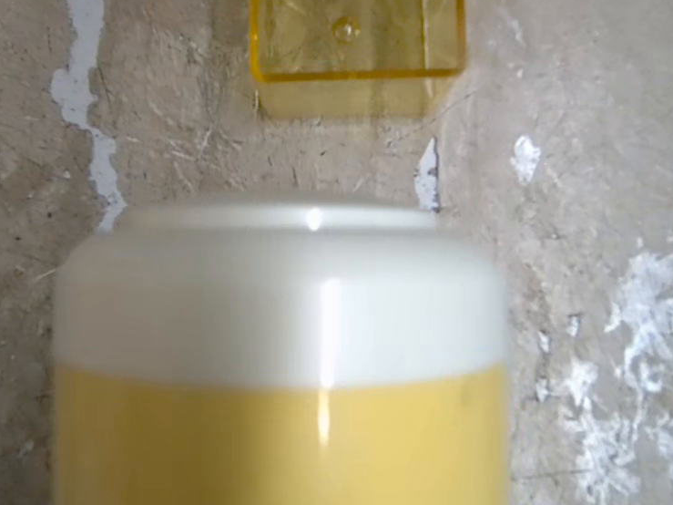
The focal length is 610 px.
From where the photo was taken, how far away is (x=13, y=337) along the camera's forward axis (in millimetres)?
143

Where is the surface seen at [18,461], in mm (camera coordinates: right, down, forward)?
(-75, 45, 140)

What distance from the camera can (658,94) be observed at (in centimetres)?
15.5

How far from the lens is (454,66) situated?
15.1cm

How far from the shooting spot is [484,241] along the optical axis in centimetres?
14.9

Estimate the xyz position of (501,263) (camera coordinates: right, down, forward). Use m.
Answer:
(0.038, 0.002, 0.149)

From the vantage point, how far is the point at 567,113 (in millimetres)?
153

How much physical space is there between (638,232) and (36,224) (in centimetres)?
14.5

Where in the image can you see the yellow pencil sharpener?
(280, 478)

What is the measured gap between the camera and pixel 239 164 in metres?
0.149

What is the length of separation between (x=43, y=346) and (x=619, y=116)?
14.9cm

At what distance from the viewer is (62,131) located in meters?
0.148

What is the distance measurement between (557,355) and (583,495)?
2.8 cm

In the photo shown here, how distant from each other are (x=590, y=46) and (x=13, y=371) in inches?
6.26

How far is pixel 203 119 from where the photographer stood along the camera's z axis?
0.150 m
